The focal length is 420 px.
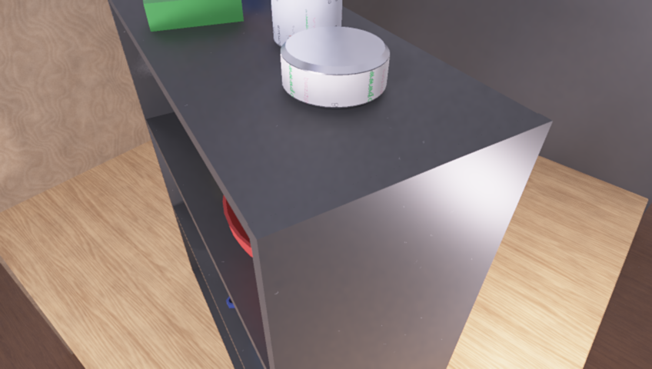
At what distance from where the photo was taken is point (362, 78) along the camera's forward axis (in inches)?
11.89

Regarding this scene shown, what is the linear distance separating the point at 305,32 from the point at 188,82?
105 millimetres

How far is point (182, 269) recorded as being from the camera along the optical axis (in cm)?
91.4

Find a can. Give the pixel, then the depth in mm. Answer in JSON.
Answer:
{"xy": [334, 67], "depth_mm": 296}

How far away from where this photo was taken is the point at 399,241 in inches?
11.68

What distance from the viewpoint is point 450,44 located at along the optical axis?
125.7cm

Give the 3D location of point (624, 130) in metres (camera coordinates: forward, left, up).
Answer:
(1.065, -0.759, 0.138)

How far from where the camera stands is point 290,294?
0.264m

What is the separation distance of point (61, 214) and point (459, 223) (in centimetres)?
103.8

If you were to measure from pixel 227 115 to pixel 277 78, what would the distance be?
0.069 metres

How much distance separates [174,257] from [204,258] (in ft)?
0.963

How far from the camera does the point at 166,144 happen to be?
1.979ft

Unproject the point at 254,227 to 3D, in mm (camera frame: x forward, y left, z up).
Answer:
(224, 38, -23)

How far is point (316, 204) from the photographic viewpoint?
0.239 meters

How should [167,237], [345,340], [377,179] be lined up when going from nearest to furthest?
[377,179], [345,340], [167,237]

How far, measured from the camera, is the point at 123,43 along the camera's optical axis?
575mm

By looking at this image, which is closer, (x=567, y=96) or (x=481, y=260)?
(x=481, y=260)
